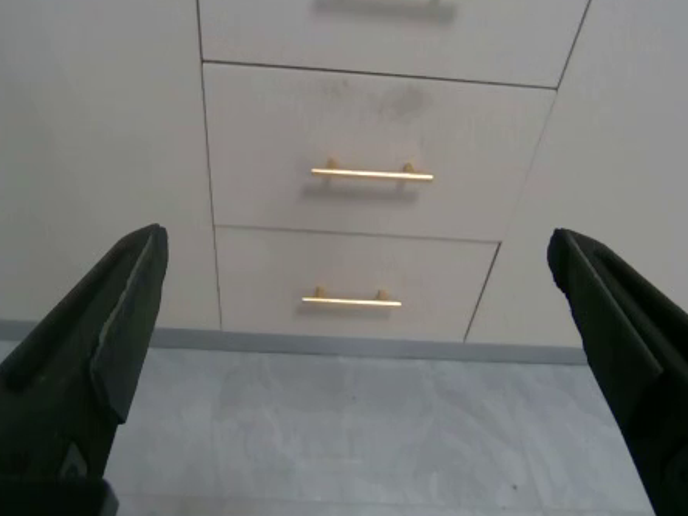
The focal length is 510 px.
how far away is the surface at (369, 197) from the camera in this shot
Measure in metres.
roughly 0.701m
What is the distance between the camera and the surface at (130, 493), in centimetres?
roughly 69.7cm
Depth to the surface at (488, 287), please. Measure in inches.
roughly 33.0in
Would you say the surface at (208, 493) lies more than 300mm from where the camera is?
yep
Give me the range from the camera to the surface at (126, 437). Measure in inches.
roughly 30.0in
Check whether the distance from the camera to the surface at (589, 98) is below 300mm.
nope
